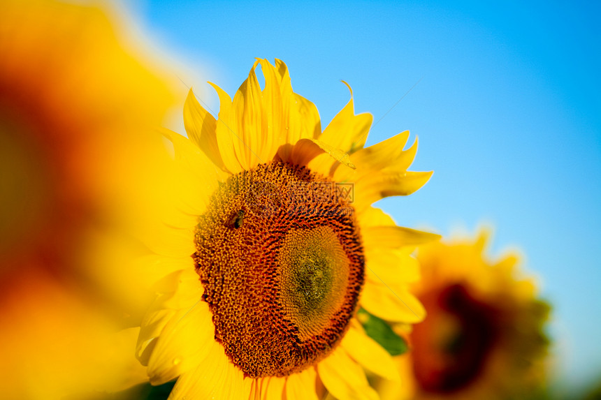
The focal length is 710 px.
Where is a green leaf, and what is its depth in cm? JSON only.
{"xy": [382, 333], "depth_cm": 52.5}
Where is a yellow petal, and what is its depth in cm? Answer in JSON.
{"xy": [249, 121], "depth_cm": 43.8}
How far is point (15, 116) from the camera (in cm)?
29.0
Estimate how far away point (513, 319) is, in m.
0.780
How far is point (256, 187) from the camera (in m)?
0.438
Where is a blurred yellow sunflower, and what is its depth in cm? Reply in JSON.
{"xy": [472, 328], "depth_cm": 77.2}
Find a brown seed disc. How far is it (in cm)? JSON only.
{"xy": [279, 267], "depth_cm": 43.5}
